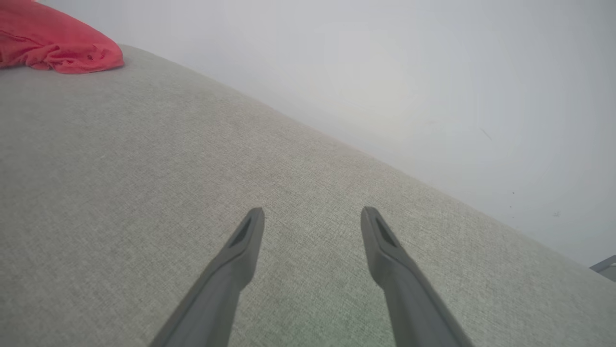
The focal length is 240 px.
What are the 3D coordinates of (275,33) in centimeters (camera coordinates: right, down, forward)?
(-5.4, -24.1, 40.8)

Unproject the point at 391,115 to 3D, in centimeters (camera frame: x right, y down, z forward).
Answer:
(13.7, -9.3, 38.1)

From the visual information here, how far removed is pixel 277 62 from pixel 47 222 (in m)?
0.388

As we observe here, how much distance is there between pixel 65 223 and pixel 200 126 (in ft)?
0.471

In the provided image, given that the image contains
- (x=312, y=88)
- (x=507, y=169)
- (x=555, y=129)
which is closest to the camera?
(x=555, y=129)

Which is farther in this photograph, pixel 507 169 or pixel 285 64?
pixel 285 64

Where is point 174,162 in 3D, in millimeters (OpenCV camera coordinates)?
(-121, -10, 216)

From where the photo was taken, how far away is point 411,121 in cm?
37.0

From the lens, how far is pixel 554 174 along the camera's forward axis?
307 mm

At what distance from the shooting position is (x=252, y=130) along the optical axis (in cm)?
27.5

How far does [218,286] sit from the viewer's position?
0.233ft

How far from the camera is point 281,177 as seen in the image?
22.4 centimetres

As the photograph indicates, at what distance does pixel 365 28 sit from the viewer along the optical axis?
1.087 feet

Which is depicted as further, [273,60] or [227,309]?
[273,60]

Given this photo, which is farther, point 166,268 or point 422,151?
point 422,151

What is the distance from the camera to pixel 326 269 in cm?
16.6

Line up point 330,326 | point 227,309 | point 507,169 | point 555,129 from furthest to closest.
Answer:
1. point 507,169
2. point 555,129
3. point 330,326
4. point 227,309

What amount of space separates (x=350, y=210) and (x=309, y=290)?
0.080m

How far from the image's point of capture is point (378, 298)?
0.157 m

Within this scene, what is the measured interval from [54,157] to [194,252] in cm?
16.6

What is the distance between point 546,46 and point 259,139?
33.2 cm

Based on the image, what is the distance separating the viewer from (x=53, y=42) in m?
0.318

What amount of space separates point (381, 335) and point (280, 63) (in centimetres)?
42.9
